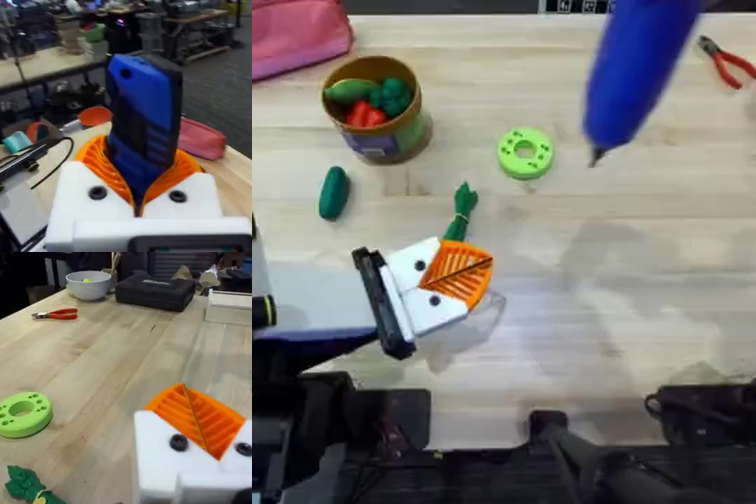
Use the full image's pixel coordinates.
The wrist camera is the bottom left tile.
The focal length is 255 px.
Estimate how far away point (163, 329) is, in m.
0.69
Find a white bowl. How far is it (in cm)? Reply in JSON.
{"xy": [89, 283], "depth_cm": 80.1}
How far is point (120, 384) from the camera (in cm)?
48.3
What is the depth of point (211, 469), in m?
0.10
